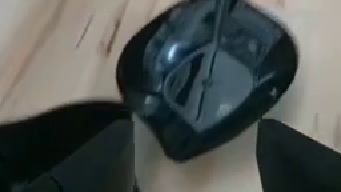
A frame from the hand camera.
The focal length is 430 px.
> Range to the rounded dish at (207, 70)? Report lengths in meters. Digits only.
0.213
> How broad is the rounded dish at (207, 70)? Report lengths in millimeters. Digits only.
83
